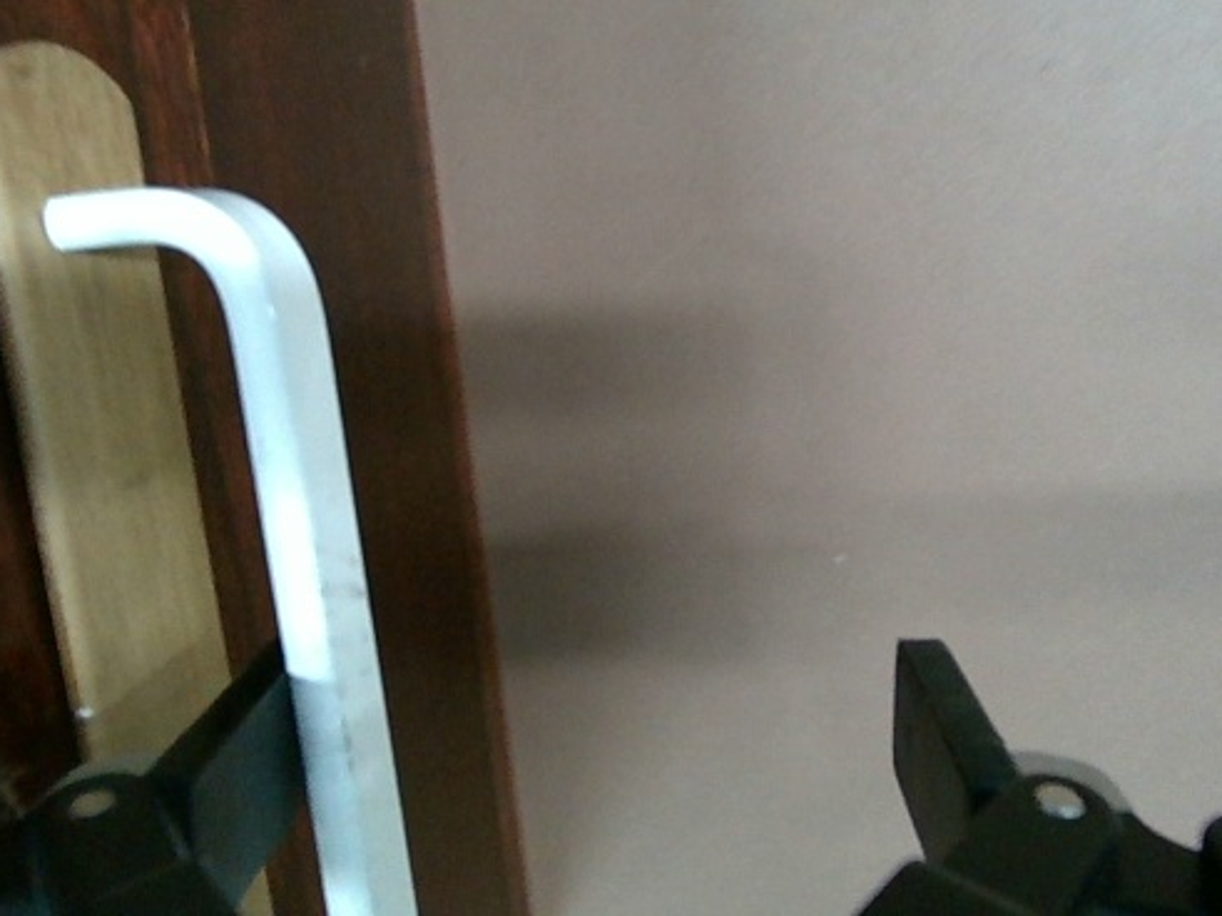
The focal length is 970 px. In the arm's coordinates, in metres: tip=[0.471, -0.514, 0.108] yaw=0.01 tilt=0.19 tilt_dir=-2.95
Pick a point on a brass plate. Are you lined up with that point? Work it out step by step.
Brass plate: pixel (78, 397)
Going straight down, the gripper lands at: (712, 493)
Gap right in the picture ~ -0.068 m
Gap up in the picture ~ 0.058 m
Picture right, in the arm's axes = (cos(yaw), sin(yaw)) = (cos(0.01), sin(0.01)) = (1.000, 0.010)
Picture up, in the arm's axes = (-sin(yaw), cos(yaw)) = (-0.010, 1.000)
Move = gap right * picture right + gap up * picture up = -0.068 * (1.000, 0.010) + 0.058 * (-0.010, 1.000) = (-0.069, 0.057) m
New position = tip + move = (0.471, -0.514) + (-0.069, 0.057) = (0.402, -0.457) m
Length of the move = sqrt((-0.069)**2 + 0.057**2) = 0.089 m
Lined up (within 0.02 m)? 0.089 >= 0.02, so no
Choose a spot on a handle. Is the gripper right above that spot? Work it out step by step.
Handle: pixel (307, 518)
Going straight down, the gripper lands at: (712, 493)
Gap right in the picture ~ -0.031 m
Gap up in the picture ~ 0.042 m (measured in the arm's xy plane; from this camera angle, the point appears below the landing spot)
Picture right, in the arm's axes = (cos(yaw), sin(yaw)) = (cos(0.01), sin(0.01)) = (1.000, 0.010)
Picture up, in the arm's axes = (-sin(yaw), cos(yaw)) = (-0.010, 1.000)
Move = gap right * picture right + gap up * picture up = -0.031 * (1.000, 0.010) + 0.042 * (-0.010, 1.000) = (-0.031, 0.042) m
New position = tip + move = (0.471, -0.514) + (-0.031, 0.042) = (0.440, -0.472) m
Length of the move = sqrt((-0.031)**2 + 0.042**2) = 0.052 m
Lined up (within 0.02 m)? 0.052 >= 0.02, so no
